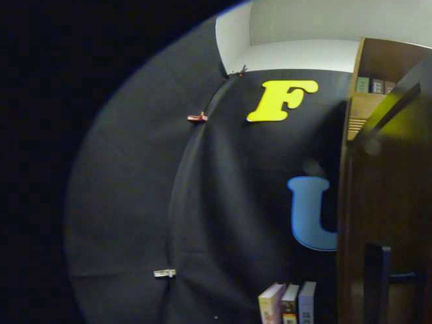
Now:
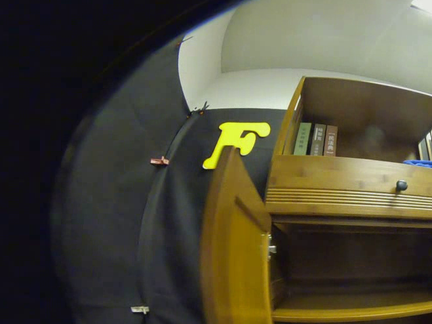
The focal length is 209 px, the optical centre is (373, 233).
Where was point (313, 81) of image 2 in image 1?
[372, 41]
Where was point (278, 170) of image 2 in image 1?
[358, 104]
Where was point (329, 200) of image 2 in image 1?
hidden
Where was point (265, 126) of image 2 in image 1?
[313, 83]
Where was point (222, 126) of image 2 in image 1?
[266, 84]
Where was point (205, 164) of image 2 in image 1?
[250, 117]
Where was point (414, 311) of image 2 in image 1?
out of view
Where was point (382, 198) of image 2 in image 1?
out of view
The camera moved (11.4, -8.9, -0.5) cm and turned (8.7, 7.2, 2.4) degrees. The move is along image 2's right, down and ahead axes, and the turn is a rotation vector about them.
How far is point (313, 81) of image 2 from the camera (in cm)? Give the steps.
Match in image 1: (372, 41)
Lens distortion: too large to triangulate
Depth by eye ≈ 52.2 cm
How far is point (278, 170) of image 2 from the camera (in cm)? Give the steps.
Match in image 1: (358, 104)
Lens distortion: too large to triangulate
Depth by eye ≈ 39.6 cm
